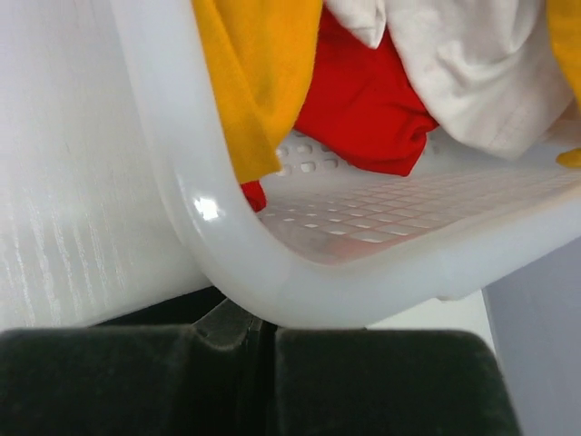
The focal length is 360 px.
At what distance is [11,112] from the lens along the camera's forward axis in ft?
0.43

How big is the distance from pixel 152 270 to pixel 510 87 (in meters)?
0.21

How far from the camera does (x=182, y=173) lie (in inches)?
2.49

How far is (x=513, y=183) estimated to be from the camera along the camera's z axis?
0.17 metres

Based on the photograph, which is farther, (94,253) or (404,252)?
(94,253)

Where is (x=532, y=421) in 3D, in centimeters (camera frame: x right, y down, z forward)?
(21.6, 18.2, 31.8)

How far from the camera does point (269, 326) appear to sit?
0.245 ft

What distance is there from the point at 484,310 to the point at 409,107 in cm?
17.2

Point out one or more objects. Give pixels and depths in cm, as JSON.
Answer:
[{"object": "white t-shirt", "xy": [472, 82], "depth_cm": 20.0}, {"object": "red t-shirt", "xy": [362, 110], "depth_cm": 18.9}, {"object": "white slatted plastic basket", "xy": [300, 272], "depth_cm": 7.2}]

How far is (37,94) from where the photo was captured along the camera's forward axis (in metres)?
0.14

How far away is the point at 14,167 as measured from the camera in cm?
12.9

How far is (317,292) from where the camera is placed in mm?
73

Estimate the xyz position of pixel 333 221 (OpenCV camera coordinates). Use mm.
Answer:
(15, 0, 130)

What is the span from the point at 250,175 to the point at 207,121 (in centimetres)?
2.8

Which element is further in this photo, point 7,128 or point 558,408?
point 558,408

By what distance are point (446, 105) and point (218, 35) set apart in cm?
17.5

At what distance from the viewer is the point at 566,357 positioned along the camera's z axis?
11.29 inches

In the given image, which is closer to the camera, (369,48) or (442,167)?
(369,48)
